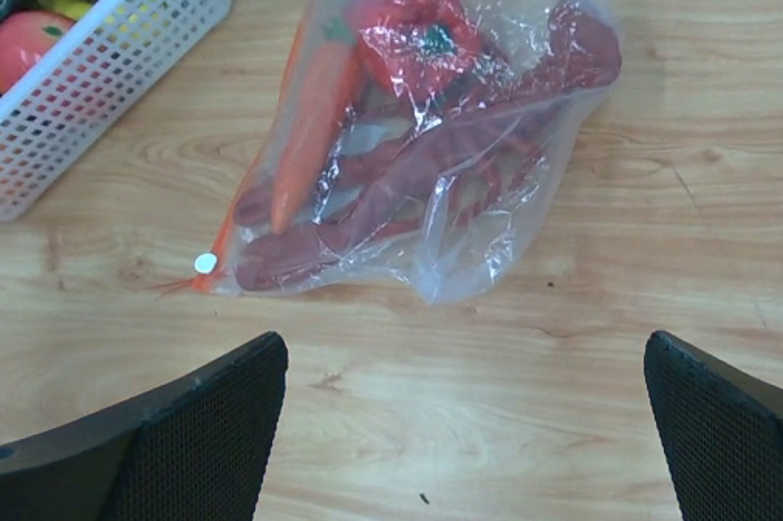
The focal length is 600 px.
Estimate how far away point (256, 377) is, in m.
0.128
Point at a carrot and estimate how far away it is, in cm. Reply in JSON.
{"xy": [333, 76], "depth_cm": 41.6}
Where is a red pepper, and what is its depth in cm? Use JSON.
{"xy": [420, 42], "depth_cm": 35.6}
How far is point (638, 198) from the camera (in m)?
0.384
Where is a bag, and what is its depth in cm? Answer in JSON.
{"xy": [440, 88], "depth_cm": 35.9}
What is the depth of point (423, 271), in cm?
35.1
